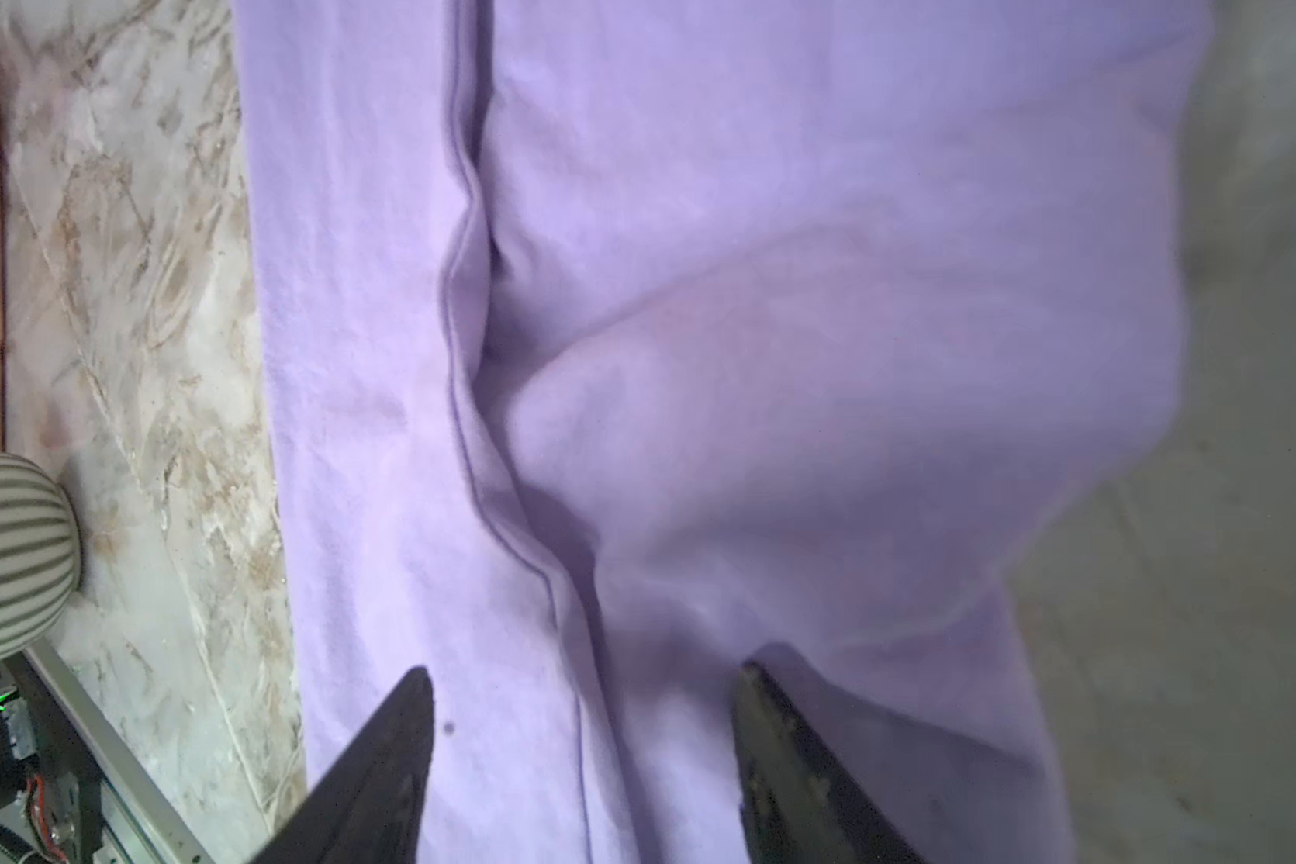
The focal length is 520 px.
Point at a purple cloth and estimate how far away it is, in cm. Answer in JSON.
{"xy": [717, 219], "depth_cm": 9.0}
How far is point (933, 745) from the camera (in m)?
0.080
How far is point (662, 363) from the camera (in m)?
0.095
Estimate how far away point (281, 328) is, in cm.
15.8
